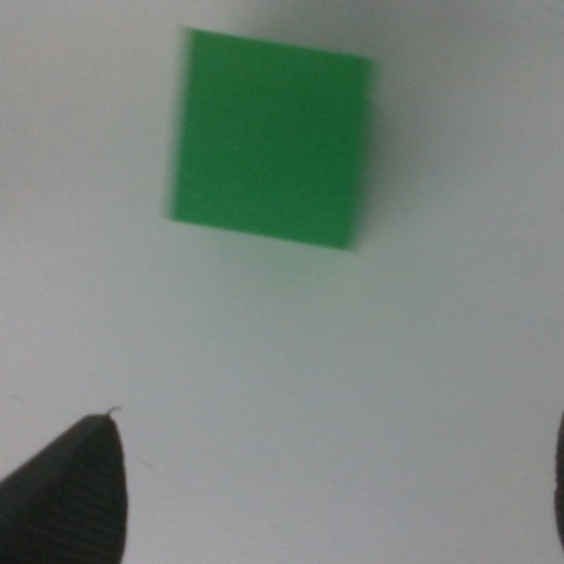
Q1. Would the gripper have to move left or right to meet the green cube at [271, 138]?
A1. Left.

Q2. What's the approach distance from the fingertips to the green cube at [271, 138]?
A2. 8.7cm.

